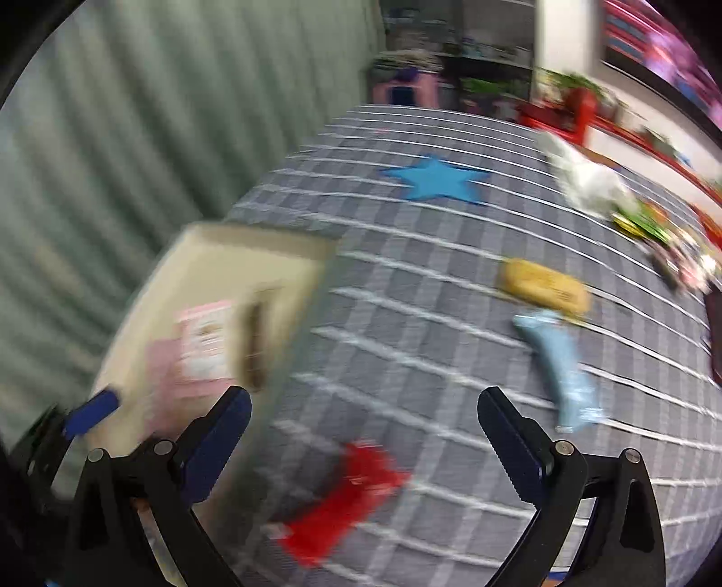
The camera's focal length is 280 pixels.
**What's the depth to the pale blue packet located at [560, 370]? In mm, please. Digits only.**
146

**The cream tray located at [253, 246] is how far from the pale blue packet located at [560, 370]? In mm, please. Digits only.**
284

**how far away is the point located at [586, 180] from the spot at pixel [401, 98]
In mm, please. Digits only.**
1249

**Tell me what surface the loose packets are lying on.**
They are on a table covered with a grey and white checked cloth.

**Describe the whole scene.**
A dark two-fingered gripper hovers over a table where several small wrapped items, a blue star and a cream container with a few things inside are laid out. A pale green curtain hangs on the left, and plants and a screen can be seen in the background on the right. Parts of the picture are blurry.

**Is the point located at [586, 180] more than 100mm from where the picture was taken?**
yes

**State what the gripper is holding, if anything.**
The gripper's jaws are open and it isn't holding anything.

